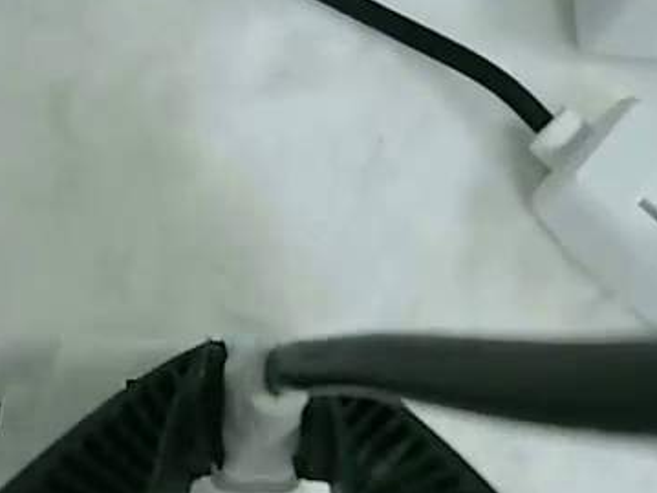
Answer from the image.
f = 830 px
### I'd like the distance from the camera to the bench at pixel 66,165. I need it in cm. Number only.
16.6

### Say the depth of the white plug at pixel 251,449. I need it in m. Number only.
0.125

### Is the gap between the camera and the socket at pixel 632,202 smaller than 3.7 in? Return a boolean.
false

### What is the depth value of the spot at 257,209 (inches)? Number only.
6.7

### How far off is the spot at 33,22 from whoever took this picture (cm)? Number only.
17.1

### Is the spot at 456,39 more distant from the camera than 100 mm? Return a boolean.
true

